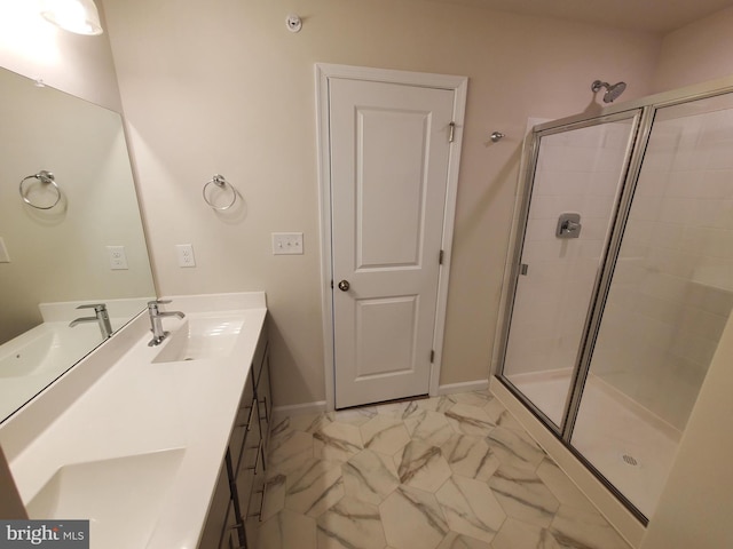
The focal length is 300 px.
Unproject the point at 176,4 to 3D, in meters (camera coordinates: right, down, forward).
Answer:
(-0.83, -1.19, 1.32)

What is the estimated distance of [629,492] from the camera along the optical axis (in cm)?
144

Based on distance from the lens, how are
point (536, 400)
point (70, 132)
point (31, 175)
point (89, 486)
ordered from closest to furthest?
point (89, 486) → point (31, 175) → point (70, 132) → point (536, 400)

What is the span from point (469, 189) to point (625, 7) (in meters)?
1.16

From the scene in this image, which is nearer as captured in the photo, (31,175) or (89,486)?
(89,486)

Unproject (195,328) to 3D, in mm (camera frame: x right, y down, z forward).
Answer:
(-889, 282, 1559)

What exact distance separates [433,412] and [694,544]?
136cm

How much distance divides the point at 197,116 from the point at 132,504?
1522 mm

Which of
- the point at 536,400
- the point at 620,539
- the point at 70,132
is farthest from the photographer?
the point at 536,400

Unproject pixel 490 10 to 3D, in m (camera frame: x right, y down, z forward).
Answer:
(0.65, -1.38, 1.57)

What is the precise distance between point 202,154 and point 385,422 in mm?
1895

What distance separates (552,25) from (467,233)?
1.20 m

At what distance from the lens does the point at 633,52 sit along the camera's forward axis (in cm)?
181

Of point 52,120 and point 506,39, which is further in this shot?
point 506,39

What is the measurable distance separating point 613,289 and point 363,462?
6.34ft

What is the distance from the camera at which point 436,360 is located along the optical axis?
2.12 m

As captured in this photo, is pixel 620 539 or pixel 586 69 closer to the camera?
pixel 620 539

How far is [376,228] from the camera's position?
1.75 m

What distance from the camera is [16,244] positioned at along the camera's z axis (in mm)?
865

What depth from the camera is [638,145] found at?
1388 mm

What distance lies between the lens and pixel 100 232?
4.11 feet

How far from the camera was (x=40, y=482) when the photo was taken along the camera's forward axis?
2.34 feet

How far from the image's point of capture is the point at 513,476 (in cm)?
162
